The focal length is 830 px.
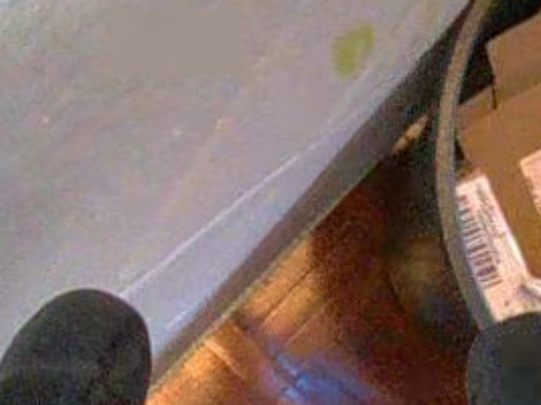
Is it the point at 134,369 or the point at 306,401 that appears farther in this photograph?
the point at 306,401

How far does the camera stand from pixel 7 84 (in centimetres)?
10.1

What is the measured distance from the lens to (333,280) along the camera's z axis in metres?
0.63

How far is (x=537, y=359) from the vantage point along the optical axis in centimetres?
8.7

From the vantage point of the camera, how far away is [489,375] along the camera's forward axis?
0.10m

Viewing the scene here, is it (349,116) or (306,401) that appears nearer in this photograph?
(349,116)

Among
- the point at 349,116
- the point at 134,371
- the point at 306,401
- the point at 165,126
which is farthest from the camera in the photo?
the point at 306,401

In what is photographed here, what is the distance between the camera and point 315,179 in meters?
0.33

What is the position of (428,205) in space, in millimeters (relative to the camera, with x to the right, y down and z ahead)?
(72, 2, 381)

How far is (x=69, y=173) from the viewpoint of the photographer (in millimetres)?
133

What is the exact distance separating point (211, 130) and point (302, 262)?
0.45 meters

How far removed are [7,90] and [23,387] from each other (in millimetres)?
42

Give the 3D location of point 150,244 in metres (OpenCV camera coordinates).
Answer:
(-0.029, 0.011, 0.201)

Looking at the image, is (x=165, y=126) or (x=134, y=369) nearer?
(x=134, y=369)

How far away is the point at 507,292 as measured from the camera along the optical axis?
1.579ft

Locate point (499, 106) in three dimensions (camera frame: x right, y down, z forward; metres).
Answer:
(0.137, -0.056, 0.506)

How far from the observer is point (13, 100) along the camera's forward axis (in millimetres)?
105

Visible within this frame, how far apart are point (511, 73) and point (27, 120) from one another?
419 millimetres

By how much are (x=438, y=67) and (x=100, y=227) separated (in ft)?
0.93

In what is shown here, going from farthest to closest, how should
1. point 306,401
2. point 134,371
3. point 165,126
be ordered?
1. point 306,401
2. point 165,126
3. point 134,371

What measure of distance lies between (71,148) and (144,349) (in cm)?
4.0

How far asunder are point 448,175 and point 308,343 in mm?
290

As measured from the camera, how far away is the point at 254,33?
0.522 feet
